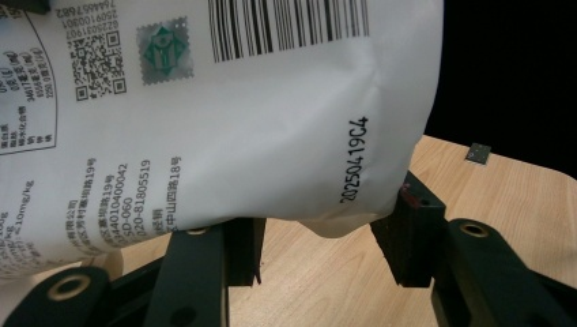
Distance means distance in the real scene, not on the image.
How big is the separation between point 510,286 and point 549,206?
0.29m

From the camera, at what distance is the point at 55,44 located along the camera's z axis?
0.06 metres

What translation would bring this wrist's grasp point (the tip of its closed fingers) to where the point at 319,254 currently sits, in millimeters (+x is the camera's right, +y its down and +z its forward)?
(14, 62, 115)

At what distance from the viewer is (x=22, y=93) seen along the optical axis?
6.5cm

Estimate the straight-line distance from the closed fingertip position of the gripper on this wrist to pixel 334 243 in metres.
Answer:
0.14

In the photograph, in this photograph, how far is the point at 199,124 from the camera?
6.1cm

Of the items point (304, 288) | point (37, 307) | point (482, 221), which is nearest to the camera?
point (37, 307)

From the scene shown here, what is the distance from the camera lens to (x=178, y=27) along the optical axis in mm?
61

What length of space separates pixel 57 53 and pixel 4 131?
2.1 centimetres

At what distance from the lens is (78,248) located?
6.1 cm

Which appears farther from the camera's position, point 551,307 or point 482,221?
point 482,221

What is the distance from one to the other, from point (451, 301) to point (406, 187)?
0.03 m

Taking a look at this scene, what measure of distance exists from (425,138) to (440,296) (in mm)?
335

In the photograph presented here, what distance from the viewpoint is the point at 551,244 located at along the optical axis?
0.758 ft

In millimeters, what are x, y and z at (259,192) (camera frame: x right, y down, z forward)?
(-6, 6, 60)

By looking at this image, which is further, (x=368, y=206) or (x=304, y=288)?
(x=304, y=288)

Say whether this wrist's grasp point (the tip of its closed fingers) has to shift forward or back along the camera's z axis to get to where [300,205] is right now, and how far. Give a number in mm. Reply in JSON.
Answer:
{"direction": "back", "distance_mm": 50}

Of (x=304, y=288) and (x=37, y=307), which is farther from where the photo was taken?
(x=304, y=288)

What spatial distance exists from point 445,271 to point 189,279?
0.06 meters

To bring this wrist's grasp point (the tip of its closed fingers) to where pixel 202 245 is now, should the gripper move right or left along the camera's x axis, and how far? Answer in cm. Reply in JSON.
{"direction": "left", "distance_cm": 2.7}

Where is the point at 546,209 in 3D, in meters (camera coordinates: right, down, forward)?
(0.232, 0.041, 0.264)

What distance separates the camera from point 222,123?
2.38 inches

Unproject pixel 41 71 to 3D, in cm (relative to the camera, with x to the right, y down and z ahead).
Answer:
(-5.4, -2.0, 6.4)

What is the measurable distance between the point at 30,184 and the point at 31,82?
22 millimetres

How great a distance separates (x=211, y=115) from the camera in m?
0.06

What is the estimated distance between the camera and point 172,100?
62 mm

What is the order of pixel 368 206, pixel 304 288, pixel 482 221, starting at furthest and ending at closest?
pixel 482 221, pixel 304 288, pixel 368 206
